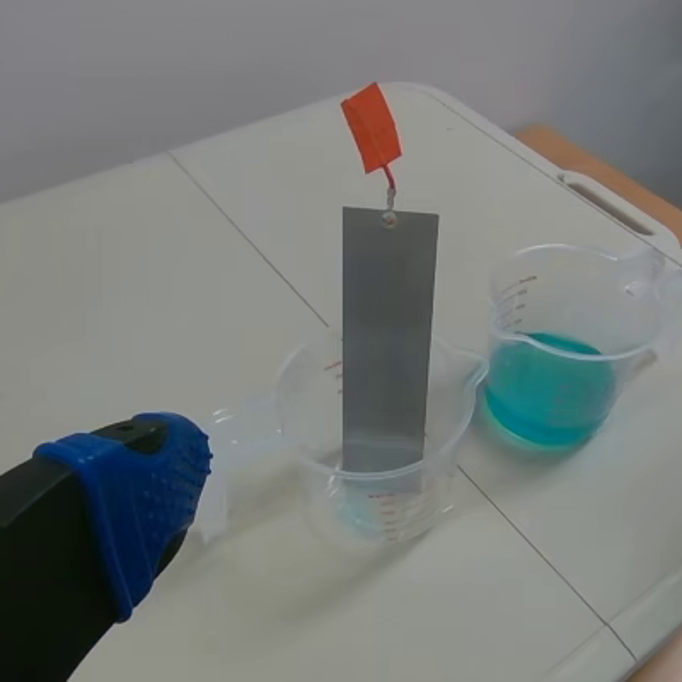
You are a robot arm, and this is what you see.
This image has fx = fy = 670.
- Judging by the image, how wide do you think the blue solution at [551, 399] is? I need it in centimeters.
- About 7.2 centimeters.
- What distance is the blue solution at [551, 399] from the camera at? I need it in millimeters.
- About 370 millimeters.
